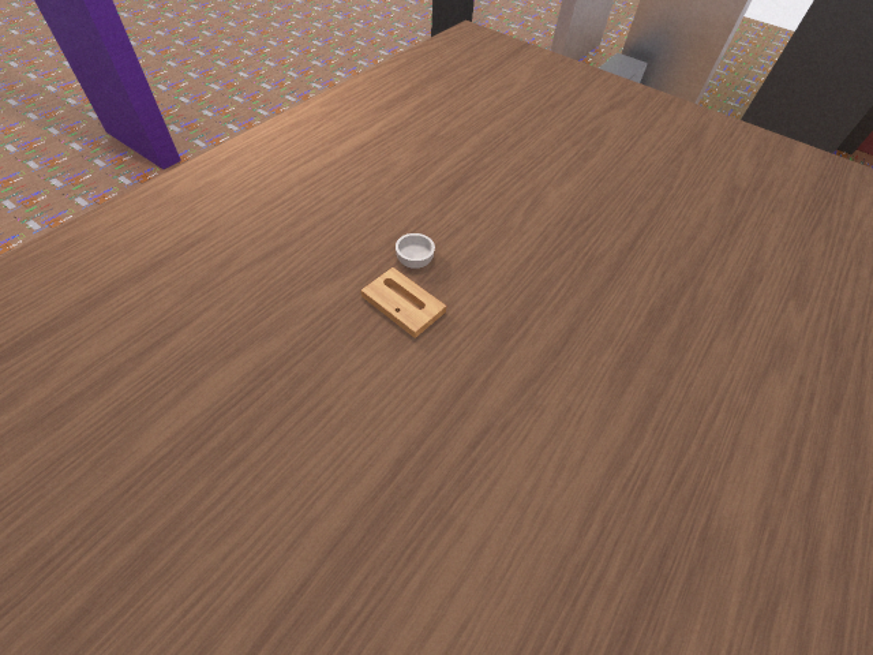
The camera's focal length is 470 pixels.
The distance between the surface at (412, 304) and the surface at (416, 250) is 91 millimetres.
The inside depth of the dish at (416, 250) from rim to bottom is 12 millimetres.
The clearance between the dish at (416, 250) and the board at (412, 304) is 17 millimetres.
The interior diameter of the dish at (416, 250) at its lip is 44 millimetres.
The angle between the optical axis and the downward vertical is 37 degrees.
